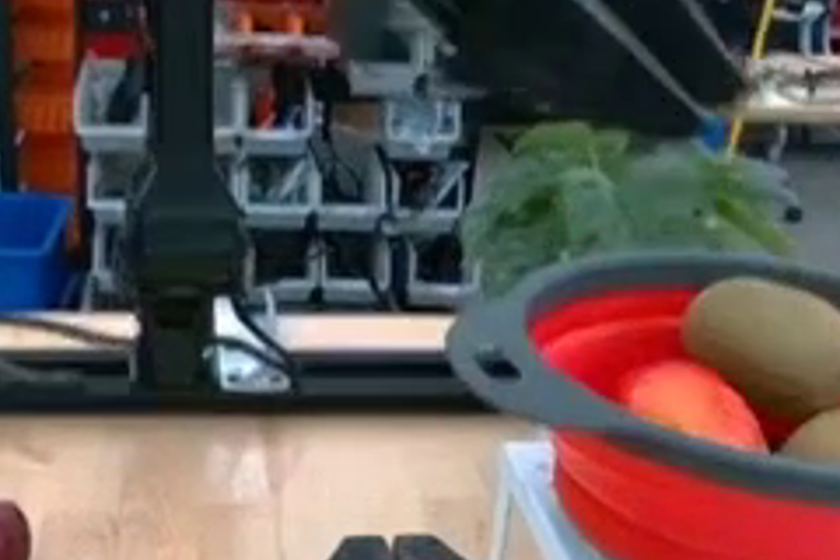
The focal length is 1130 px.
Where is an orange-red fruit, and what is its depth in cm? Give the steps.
Location: (677, 397)
Edge pixels: (632, 379), (758, 421)
Size in the image = sqrt((758 - 632)^2 + (421 - 379)^2) = 133 px
Actual size ≈ 4.9 cm
Distance from the camera = focal length * actual size / size in the image = 1130 * 4.9 / 133 = 41.6 cm
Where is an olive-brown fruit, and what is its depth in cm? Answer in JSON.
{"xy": [771, 334], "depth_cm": 44.4}
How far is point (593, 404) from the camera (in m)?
0.361
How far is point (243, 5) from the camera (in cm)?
233.2
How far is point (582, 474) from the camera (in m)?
0.399
